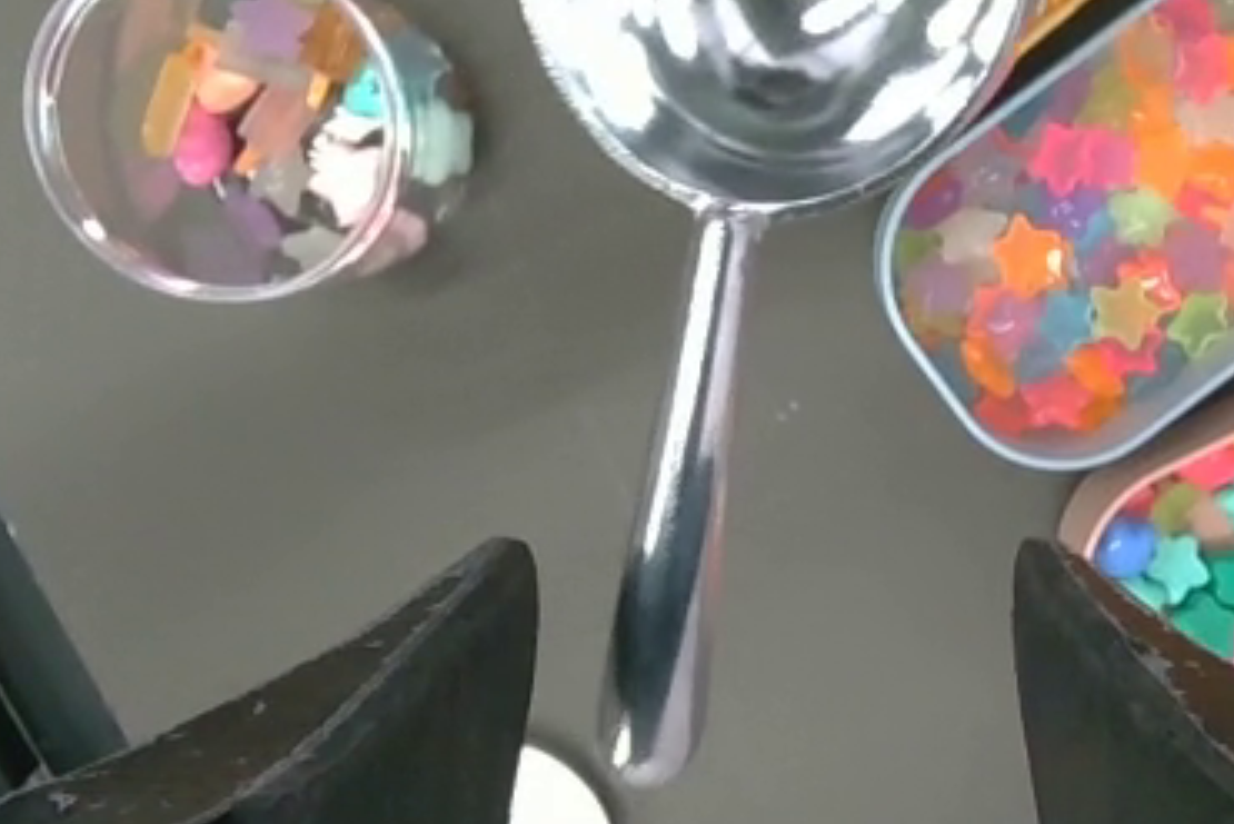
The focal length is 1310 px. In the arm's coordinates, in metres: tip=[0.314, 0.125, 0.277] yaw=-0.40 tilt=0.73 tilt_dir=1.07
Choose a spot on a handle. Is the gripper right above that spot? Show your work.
Handle: at (668, 575)
Where the gripper would land: (710, 341)
Gap right in the picture ≈ -0.012 m
Gap up in the picture ≈ 0.001 m
Picture right, in the arm's axes = (cos(yaw), sin(yaw)) = (cos(-0.40), sin(-0.40)) = (0.921, -0.389)
Picture up, in the arm's axes = (-sin(yaw), cos(yaw)) = (0.389, 0.921)
Move = gap right * picture right + gap up * picture up = -0.012 * (0.921, -0.389) + 0.001 * (0.389, 0.921) = (-0.011, 0.006) m
Goal = tip + move = (0.314, 0.125) + (-0.011, 0.006) = (0.303, 0.131) m
Distance to move = sqrt((-0.011)^2 + 0.006^2) = 0.013 m
Lined up (within 0.02 m)? 0.013 < 0.02, so yes
